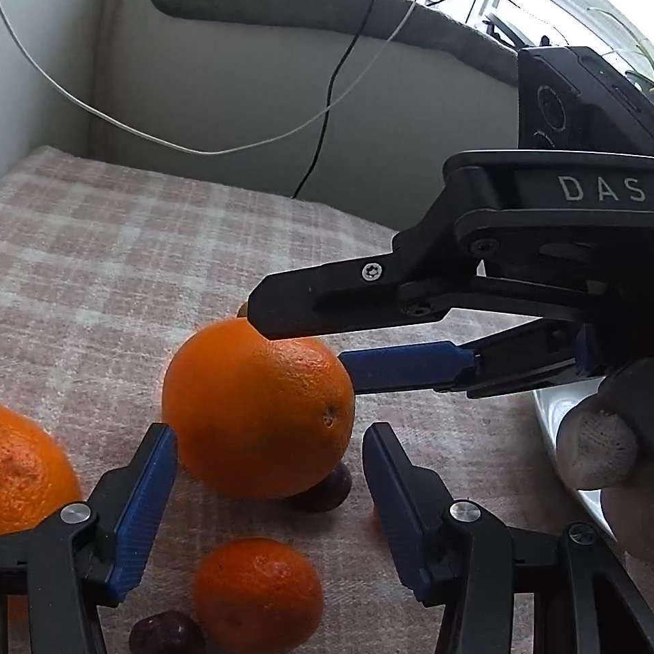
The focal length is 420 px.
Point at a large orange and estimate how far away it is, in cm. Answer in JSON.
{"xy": [262, 417], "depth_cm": 11.4}
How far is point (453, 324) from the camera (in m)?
0.268
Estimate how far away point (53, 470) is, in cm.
10.3
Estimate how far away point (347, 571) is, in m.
0.140
